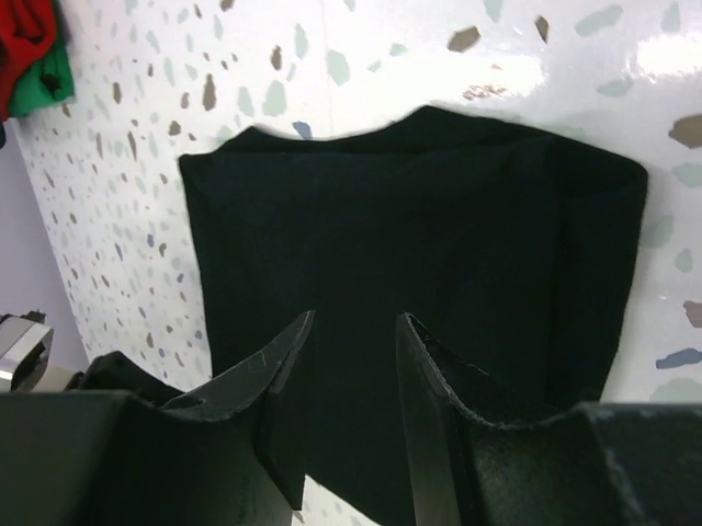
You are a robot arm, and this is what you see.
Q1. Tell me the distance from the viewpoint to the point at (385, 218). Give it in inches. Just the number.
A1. 8

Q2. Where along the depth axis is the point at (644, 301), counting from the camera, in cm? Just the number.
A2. 16

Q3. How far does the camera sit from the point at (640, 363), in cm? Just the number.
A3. 17

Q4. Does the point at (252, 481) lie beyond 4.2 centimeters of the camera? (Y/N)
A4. Y.

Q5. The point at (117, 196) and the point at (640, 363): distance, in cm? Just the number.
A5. 46

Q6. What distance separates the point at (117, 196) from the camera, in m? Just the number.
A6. 0.44

